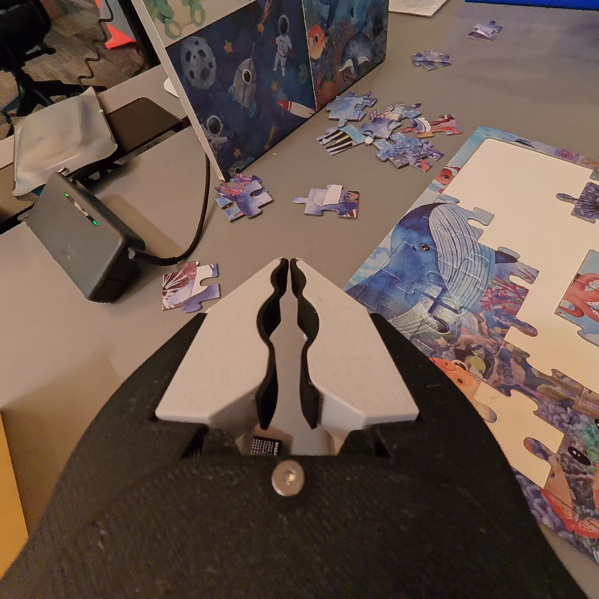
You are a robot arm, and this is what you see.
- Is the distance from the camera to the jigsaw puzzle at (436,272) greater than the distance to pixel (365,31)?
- no
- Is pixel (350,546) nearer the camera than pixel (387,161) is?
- yes
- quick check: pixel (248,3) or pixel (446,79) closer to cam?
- pixel (248,3)
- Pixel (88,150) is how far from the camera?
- 284 millimeters
